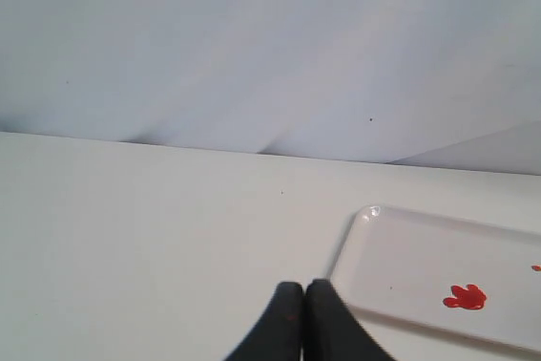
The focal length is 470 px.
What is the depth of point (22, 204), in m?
0.537
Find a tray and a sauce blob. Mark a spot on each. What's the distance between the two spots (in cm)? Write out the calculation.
Tray: at (399, 258), depth ≈ 47.0 cm
Sauce blob: at (464, 297), depth ≈ 42.1 cm
Offset in the image plane ≈ 5.6 cm
Depth offset = 47.0 - 42.1 = 4.9 cm
Straight-line distance = sqrt(offset in the image plane^2 + depth offset^2) = sqrt(5.6^2 + 4.9^2) = 7.4 cm
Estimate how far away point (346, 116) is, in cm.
61.7
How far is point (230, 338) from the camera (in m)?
0.370
